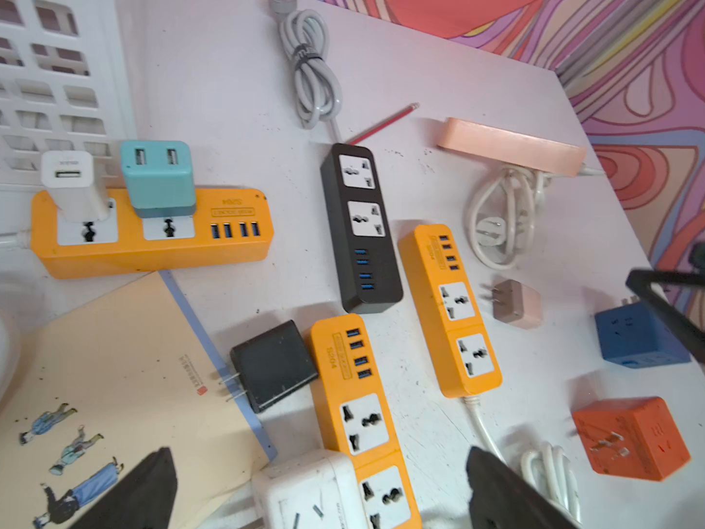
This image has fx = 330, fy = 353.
The white USB charger @ (72, 190) right of the gripper? Reply YES or NO.
Answer: NO
pointing at the loose white cube adapter: required horizontal and vertical move
Give it in cm.
Answer: 0.2 cm left, 10.7 cm down
The gripper must shift which way to line up with the orange power strip, left or right?
Answer: Left
I need to center on the teal charger @ (158, 176). Shift left or right?
Answer: Left
Is the notebook leftward or rightward of the gripper?
Answer: Left
Where is the orange power strip vertically relative to where my hand is pointing, in the wrist camera image, in cm?
Answer: 0.8 cm up
